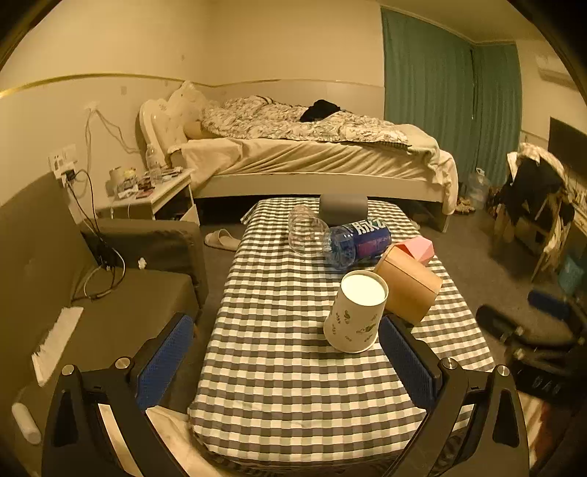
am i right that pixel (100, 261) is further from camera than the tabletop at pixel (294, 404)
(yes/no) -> yes
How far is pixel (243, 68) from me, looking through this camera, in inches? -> 78.4 inches
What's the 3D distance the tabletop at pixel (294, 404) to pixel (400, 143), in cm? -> 139.7 centimetres
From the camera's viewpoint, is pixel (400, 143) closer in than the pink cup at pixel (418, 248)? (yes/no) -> no
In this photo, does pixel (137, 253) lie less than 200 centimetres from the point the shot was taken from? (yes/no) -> yes
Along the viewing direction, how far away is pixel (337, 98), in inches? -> 86.8 inches
